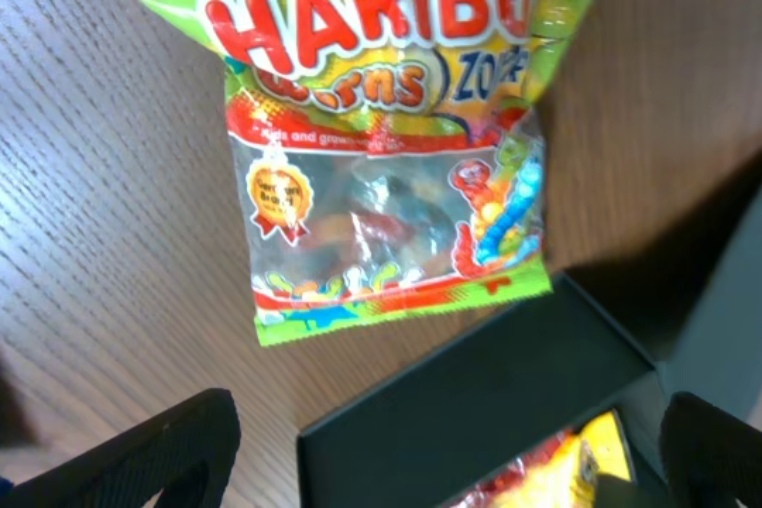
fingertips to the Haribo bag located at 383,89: 0.102 m
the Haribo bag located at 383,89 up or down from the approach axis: up
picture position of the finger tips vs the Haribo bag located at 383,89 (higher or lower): lower
